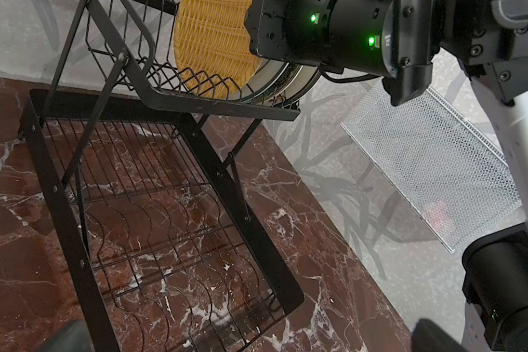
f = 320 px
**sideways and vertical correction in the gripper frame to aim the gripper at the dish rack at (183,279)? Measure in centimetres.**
Left 9.7 centimetres; down 27.9 centimetres

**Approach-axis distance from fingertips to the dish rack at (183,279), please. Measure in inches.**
11.0 inches

